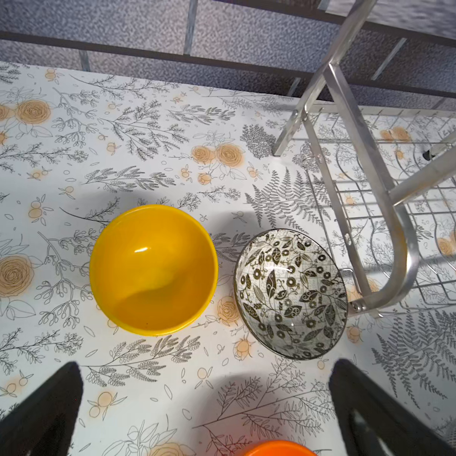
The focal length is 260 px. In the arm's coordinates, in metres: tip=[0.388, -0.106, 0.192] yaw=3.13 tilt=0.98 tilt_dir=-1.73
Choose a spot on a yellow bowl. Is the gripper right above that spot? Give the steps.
Yellow bowl: pixel (152, 268)
Where the gripper would land: (165, 373)
Gap right in the picture ~ -0.021 m
Gap up in the picture ~ 0.090 m
Picture right, in the arm's axes = (cos(yaw), sin(yaw)) = (cos(3.13), sin(3.13)) = (-1.000, 0.012)
Picture up, in the arm's axes = (-sin(yaw), cos(yaw)) = (-0.012, -1.000)
Move = gap right * picture right + gap up * picture up = -0.021 * (-1.000, 0.012) + 0.090 * (-0.012, -1.000) = (0.020, -0.090) m
Target = tip + move = (0.388, -0.106) + (0.020, -0.090) = (0.408, -0.196) m
Length of the move = sqrt(0.020**2 + (-0.090)**2) = 0.092 m
Lined up (within 0.02 m)? 0.092 >= 0.02, so no
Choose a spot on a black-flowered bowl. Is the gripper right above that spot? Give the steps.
Black-flowered bowl: pixel (290, 294)
Where the gripper would land: (165, 373)
Gap right in the picture ~ 0.135 m
Gap up in the picture ~ 0.075 m
Picture right, in the arm's axes = (cos(yaw), sin(yaw)) = (cos(3.13), sin(3.13)) = (-1.000, 0.012)
Picture up, in the arm's axes = (-sin(yaw), cos(yaw)) = (-0.012, -1.000)
Move = gap right * picture right + gap up * picture up = 0.135 * (-1.000, 0.012) + 0.075 * (-0.012, -1.000) = (-0.136, -0.073) m
Target = tip + move = (0.388, -0.106) + (-0.136, -0.073) = (0.252, -0.179) m
Length of the move = sqrt((-0.136)**2 + (-0.073)**2) = 0.154 m
Lined up (within 0.02 m)? 0.154 >= 0.02, so no
